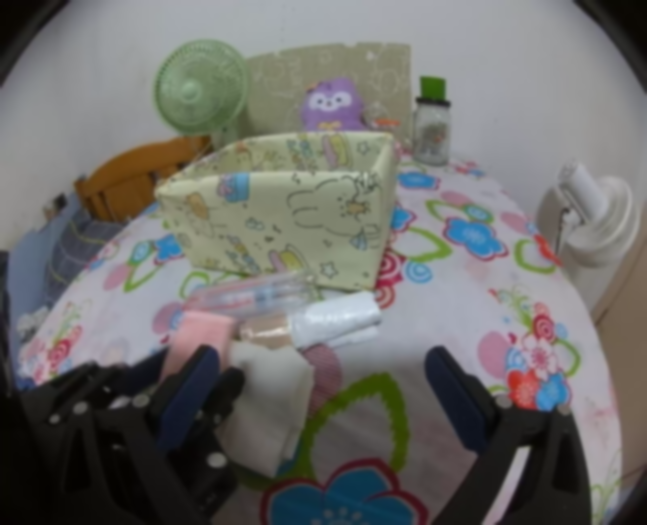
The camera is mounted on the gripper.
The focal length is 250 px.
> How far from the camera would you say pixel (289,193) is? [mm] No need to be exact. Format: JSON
{"answer_mm": 145}
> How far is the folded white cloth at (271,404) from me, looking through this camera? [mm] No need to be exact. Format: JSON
{"answer_mm": 110}
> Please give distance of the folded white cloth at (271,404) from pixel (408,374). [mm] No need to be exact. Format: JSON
{"answer_mm": 85}
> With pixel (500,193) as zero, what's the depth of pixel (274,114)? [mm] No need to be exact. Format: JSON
{"answer_mm": 212}
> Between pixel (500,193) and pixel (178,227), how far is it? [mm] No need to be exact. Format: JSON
{"answer_mm": 468}
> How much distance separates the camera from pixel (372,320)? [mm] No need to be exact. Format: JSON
{"answer_mm": 162}
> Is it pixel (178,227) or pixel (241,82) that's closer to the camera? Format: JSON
{"answer": "pixel (178,227)"}
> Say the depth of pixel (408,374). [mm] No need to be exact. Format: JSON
{"answer_mm": 140}
